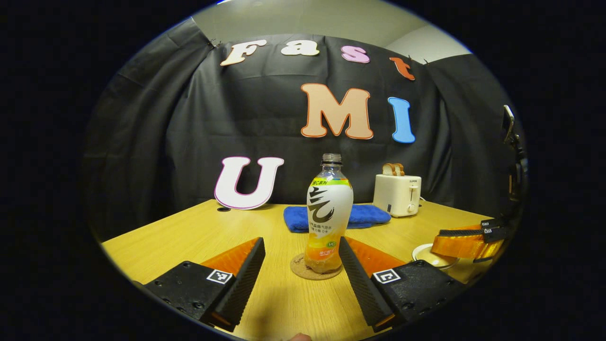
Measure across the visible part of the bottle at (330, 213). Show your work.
Physical span ≈ 5.5 cm
Endpoints: (307, 212), (350, 214)
Apparent span = √((350 - 307)² + (214 - 212)²) = 43 px
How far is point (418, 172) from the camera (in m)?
0.662
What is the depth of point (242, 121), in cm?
67.4
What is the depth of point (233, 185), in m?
0.607
